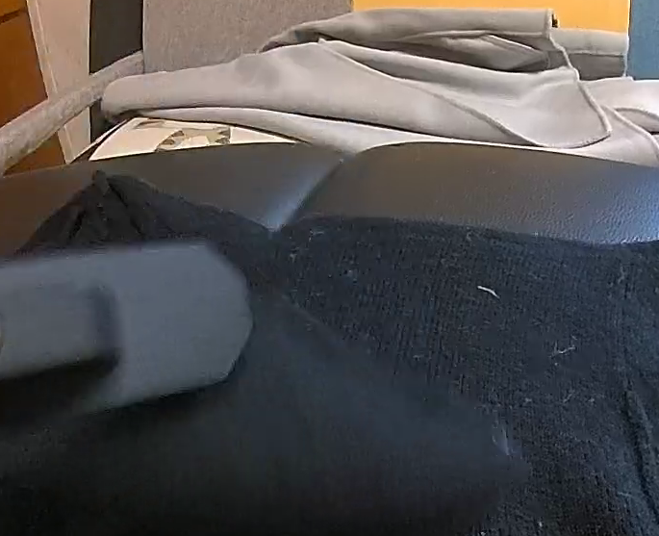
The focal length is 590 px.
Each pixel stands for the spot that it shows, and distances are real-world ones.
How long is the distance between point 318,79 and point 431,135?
162mm

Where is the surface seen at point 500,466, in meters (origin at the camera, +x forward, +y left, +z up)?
(0.119, -0.037, -0.042)

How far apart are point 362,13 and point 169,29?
355 millimetres

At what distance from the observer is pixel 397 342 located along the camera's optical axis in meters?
0.17

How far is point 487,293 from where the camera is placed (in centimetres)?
18.1

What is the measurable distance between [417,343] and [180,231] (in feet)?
0.37

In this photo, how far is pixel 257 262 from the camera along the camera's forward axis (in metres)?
0.21

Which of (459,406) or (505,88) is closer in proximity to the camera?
(459,406)

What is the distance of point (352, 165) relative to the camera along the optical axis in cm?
33.7

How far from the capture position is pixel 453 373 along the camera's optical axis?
15.3 cm

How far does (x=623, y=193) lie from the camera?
0.27 metres

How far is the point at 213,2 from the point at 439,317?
2.834 ft

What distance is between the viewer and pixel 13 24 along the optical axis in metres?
1.22

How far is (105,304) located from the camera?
6.3cm

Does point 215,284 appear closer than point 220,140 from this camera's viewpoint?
Yes

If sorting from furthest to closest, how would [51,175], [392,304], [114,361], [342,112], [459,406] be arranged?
1. [342,112]
2. [51,175]
3. [392,304]
4. [459,406]
5. [114,361]

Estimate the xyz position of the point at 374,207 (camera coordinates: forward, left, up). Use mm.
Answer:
(287, -21, 29)

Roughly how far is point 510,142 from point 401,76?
18.7 centimetres

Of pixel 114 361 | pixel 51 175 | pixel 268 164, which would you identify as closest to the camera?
pixel 114 361

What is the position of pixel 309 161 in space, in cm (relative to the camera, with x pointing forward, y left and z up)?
(35.2, 1.3, 6.4)

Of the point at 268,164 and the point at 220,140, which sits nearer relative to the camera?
the point at 268,164

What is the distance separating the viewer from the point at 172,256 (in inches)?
2.83

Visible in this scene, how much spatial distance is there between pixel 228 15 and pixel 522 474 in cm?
90.2
